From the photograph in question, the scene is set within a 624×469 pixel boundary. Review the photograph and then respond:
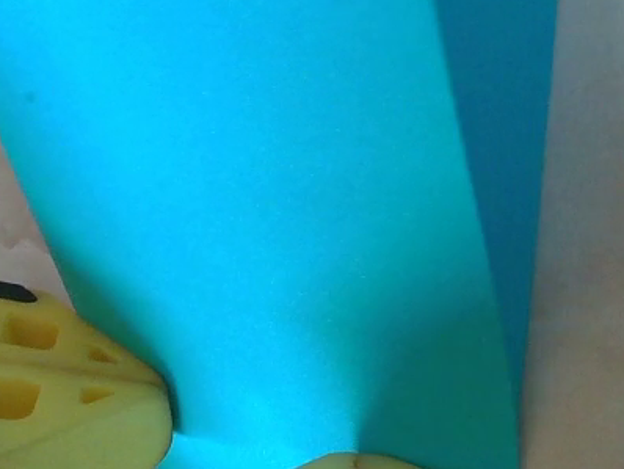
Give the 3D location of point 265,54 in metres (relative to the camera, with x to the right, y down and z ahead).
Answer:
(-0.005, -0.021, 0.072)

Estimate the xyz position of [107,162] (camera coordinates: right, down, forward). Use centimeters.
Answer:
(-3.2, -1.1, 9.9)

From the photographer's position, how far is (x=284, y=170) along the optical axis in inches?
3.04

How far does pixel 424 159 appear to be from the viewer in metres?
0.07

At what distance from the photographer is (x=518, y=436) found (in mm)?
72

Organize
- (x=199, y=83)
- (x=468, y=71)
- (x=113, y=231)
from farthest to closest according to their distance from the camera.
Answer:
(x=113, y=231) → (x=199, y=83) → (x=468, y=71)

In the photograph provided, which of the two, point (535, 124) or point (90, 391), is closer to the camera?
point (535, 124)

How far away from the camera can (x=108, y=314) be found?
12.3cm

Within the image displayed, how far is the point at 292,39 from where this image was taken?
0.227ft

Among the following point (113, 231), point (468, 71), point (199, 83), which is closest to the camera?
point (468, 71)

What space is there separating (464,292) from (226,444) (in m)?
0.06

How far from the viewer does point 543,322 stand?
2.65 inches

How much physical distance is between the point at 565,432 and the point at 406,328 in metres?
0.02

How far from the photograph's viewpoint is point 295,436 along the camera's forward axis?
9.7 cm

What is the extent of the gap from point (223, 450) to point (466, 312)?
2.50 inches

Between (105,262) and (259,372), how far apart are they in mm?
37

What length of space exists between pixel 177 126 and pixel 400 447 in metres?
0.05

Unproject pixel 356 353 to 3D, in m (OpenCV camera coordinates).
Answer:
(0.006, 0.016, 0.081)

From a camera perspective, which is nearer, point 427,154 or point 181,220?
point 427,154

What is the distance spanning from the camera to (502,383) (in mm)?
69

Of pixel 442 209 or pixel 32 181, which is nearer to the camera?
pixel 442 209

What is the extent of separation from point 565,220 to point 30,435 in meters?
0.09

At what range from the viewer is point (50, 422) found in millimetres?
101
